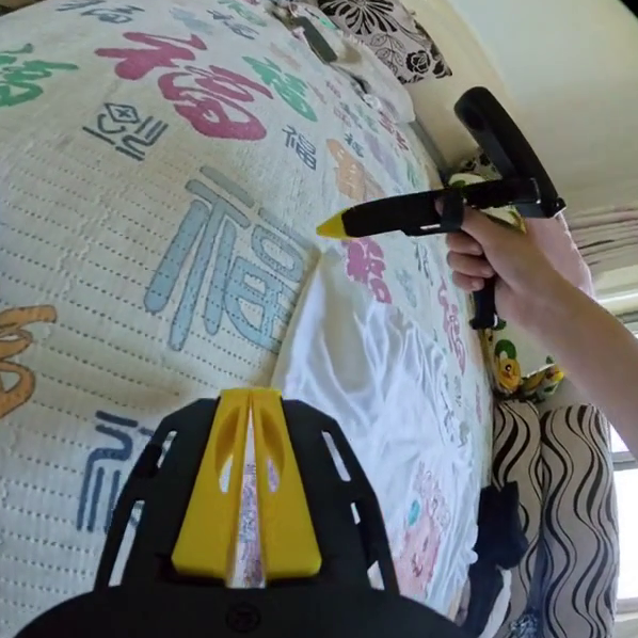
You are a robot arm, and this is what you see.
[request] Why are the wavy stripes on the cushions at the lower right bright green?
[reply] The wavy stripes on those cushions are black, not bright green.
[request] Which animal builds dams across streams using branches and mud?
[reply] The beaver
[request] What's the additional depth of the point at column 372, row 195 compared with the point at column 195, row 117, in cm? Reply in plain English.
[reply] From the viewpoint, the point at column 372, row 195 is farther than the point at column 195, row 117 by approximately 27.7 cm.
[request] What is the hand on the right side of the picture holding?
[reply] It is holding a black hand-held gripper with a yellow tip.
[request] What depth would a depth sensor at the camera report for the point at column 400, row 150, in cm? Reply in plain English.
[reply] The depth at the point at column 400, row 150 is 89.4 cm.
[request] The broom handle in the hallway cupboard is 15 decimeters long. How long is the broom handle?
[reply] 15 decimeters
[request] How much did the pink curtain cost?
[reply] The photo can't tell me what the curtain cost.
